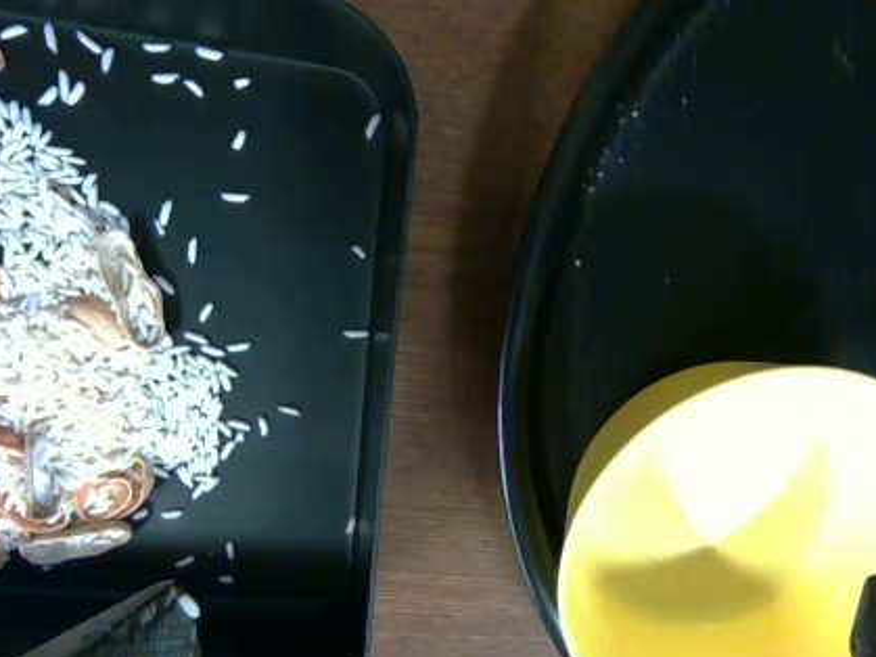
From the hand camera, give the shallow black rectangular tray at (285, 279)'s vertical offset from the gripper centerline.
up by 0.5 inches
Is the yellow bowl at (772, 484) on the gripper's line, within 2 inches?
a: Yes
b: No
b
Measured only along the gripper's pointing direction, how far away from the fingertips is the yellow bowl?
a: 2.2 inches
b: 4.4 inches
b
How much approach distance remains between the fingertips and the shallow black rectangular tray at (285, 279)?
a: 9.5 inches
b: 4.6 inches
b
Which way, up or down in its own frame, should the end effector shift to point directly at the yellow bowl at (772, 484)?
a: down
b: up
a
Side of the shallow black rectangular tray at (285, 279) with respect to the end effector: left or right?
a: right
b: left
b
